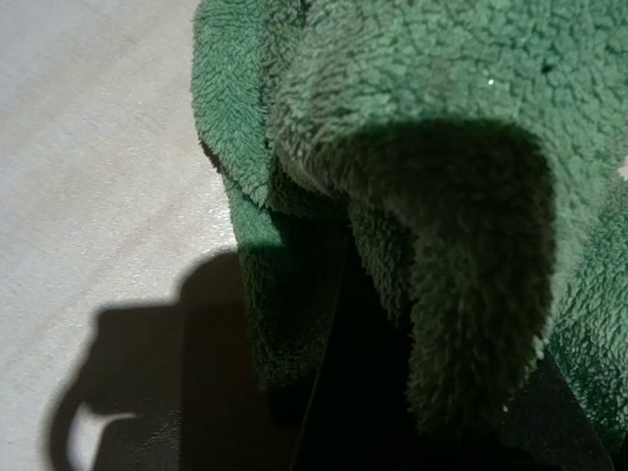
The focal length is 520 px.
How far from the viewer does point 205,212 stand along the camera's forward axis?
13.7cm

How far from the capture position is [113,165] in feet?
0.45

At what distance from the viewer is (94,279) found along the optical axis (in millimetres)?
134

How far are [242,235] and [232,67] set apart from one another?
41 millimetres

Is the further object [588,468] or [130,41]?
[130,41]

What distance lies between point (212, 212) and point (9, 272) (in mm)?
49

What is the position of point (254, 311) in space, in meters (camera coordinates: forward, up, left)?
(0.125, -0.018, 0.014)

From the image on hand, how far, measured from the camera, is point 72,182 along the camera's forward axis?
0.14 m

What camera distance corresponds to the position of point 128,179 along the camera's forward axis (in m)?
0.14

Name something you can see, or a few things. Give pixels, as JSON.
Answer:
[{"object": "cloth", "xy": [473, 68]}]

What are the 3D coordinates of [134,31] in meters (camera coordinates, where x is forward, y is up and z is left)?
(0.144, 0.054, 0.047)

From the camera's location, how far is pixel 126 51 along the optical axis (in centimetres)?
14.3

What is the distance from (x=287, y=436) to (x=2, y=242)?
0.08m

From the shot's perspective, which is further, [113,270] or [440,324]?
[113,270]

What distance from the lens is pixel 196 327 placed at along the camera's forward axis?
0.436 ft

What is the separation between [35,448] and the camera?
0.13m

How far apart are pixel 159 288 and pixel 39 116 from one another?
0.174 feet
